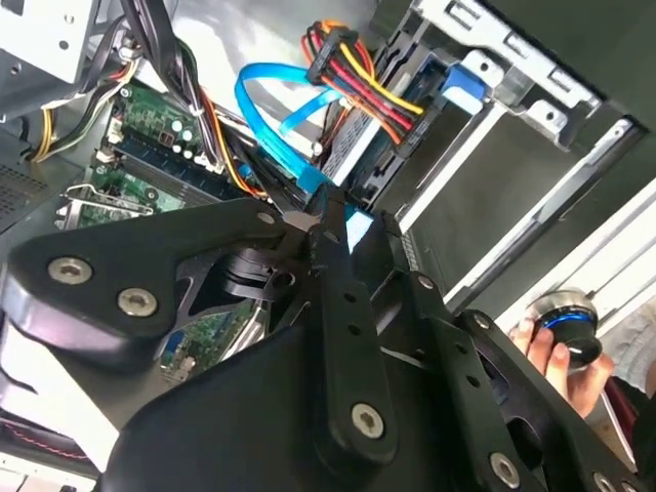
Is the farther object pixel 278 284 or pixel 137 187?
pixel 137 187

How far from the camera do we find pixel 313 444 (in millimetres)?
63

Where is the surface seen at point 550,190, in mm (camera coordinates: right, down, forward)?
(98, -23, 175)

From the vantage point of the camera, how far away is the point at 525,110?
16.7cm

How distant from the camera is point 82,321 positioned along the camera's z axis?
2.39 inches

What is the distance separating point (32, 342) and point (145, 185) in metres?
0.309

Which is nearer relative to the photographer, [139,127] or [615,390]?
[139,127]

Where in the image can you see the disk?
(355,132)

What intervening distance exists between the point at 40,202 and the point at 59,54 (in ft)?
0.600

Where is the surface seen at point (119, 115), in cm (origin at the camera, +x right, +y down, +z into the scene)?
(-15.9, -9.9, 31.0)

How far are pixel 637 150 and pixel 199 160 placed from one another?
10.77 inches

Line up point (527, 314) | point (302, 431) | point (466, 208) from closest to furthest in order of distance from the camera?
point (302, 431), point (466, 208), point (527, 314)

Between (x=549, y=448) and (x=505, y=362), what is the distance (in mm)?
23

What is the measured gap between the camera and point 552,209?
0.583ft

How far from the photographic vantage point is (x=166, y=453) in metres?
0.053

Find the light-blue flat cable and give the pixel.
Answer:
[263,133]

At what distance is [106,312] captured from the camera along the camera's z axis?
0.207ft

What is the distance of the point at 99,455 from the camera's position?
0.200 feet

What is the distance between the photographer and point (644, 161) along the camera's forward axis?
0.160m
